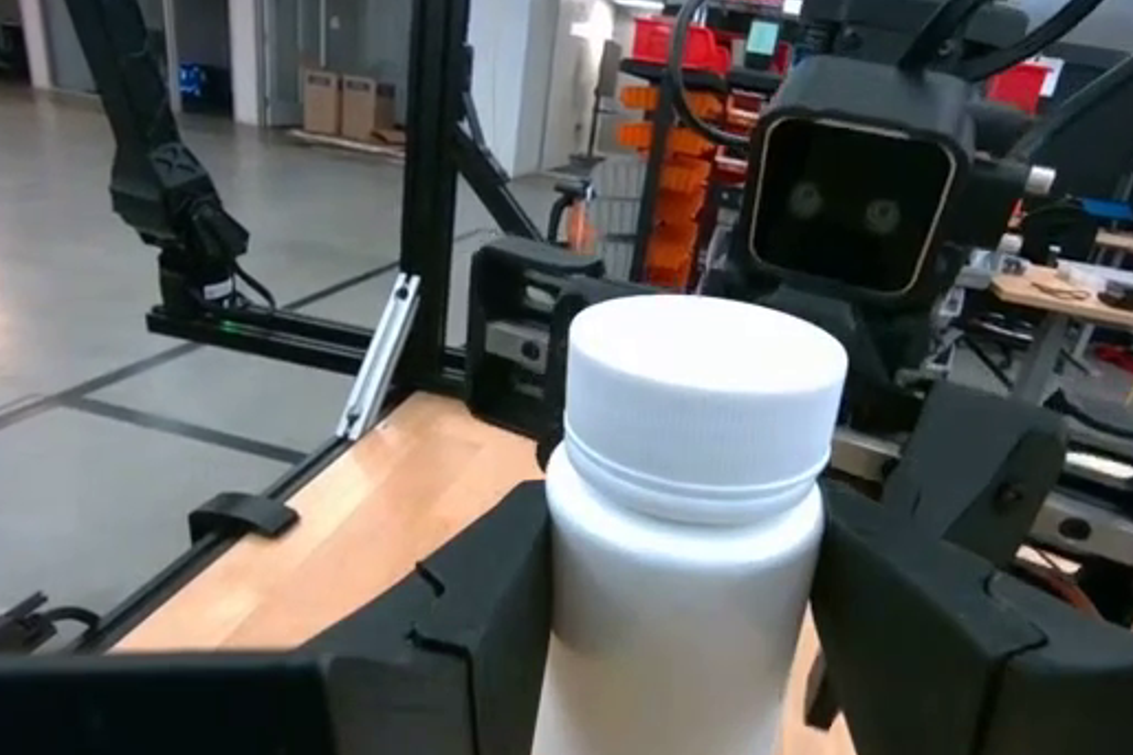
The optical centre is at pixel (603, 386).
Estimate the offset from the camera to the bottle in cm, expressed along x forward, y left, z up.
(8.0, -0.9, -0.8)

